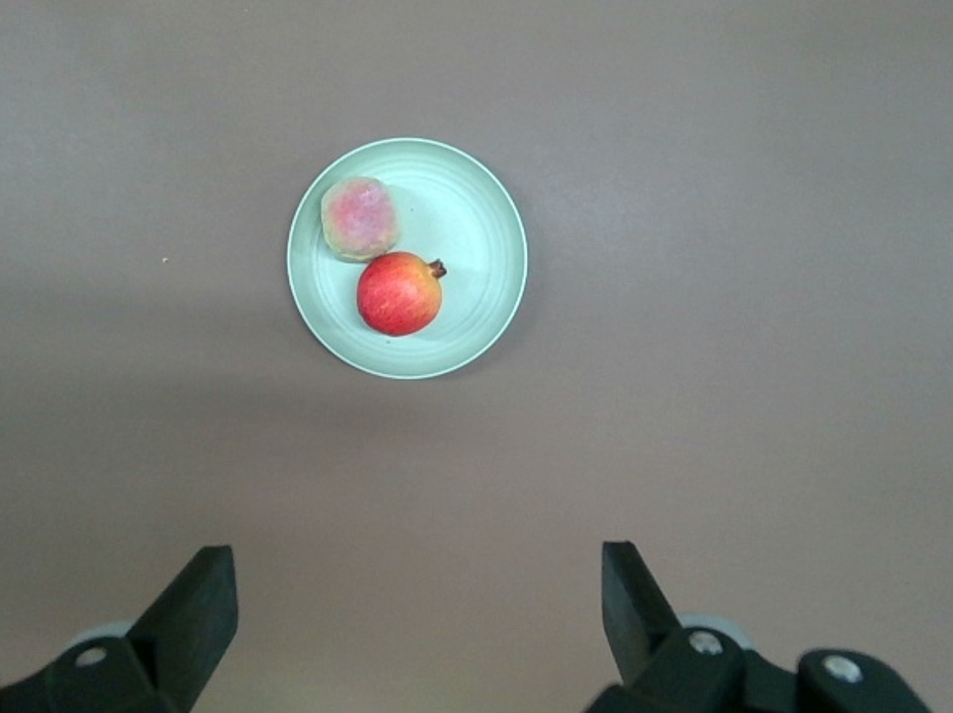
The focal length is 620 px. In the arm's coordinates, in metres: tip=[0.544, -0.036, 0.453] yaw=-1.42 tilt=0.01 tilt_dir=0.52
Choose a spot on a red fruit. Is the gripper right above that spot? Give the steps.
Red fruit: pixel (397, 288)
Going straight down, the gripper lands at: (446, 339)
Error right in the picture ≈ -0.040 m
Error up in the picture ≈ 0.054 m
Picture right, in the arm's axes = (cos(yaw), sin(yaw)) = (cos(-1.42), sin(-1.42)) = (0.150, -0.989)
Picture up, in the arm's axes = (-sin(yaw), cos(yaw)) = (0.989, 0.150)
Move = error right × picture right + error up × picture up = -0.040 × (0.150, -0.989) + 0.054 × (0.989, 0.150) = (0.047, 0.048) m
New position = tip + move = (0.544, -0.036) + (0.047, 0.048) = (0.591, 0.012) m
Length of the move = √(0.047² + 0.048²) = 0.067 m
Lined up (within 0.02 m)? 0.067 ≥ 0.02, so no
